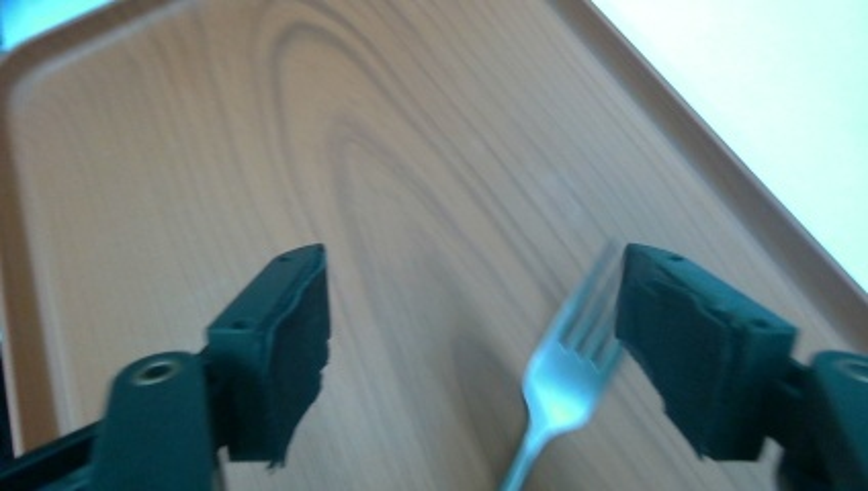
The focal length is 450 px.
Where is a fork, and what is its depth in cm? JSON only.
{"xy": [576, 354], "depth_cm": 15.3}
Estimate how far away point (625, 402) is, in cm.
14.6
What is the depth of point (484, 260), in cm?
16.8
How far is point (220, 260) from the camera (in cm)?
17.7
